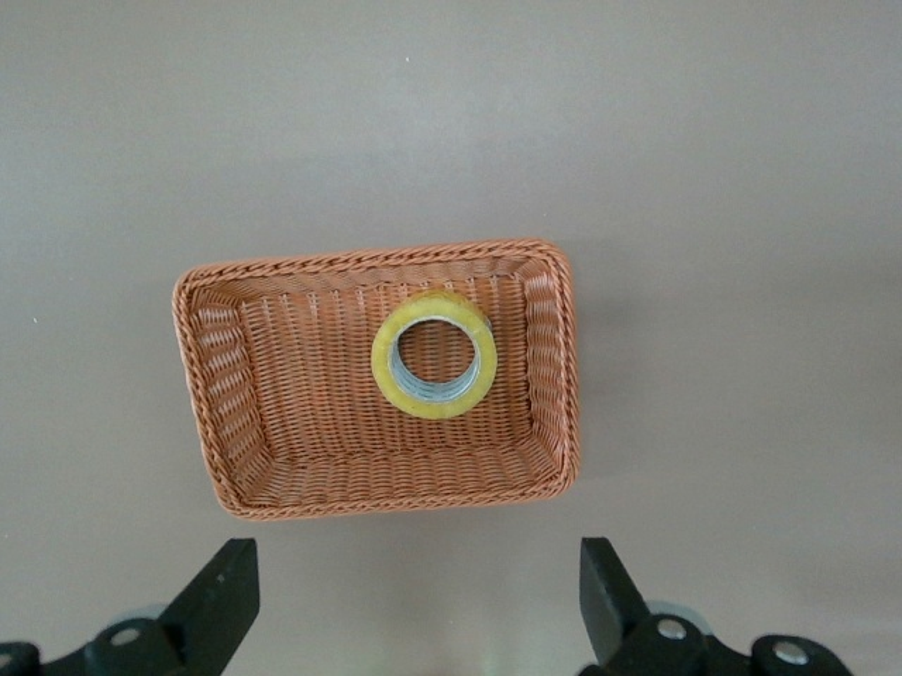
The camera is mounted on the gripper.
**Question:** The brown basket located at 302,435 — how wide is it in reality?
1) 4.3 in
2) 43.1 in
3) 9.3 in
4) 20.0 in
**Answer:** 3

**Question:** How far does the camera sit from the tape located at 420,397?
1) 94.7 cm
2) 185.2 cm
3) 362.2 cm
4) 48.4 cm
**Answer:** 4

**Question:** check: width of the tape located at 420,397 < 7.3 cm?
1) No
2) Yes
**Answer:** 1

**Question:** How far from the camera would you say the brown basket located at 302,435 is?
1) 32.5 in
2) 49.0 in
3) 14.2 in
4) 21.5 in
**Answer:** 4

